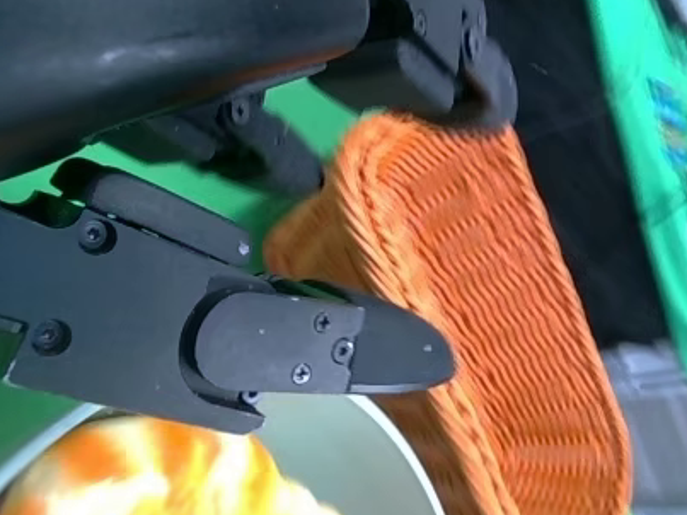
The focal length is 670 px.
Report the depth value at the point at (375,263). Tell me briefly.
Along the camera's viewing axis, the point at (375,263) is 257 mm out.
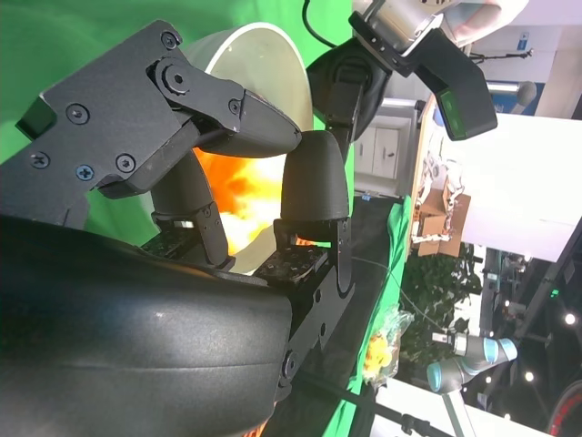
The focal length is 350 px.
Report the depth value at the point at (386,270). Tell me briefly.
Along the camera's viewing axis, the point at (386,270) is 1167 mm out.
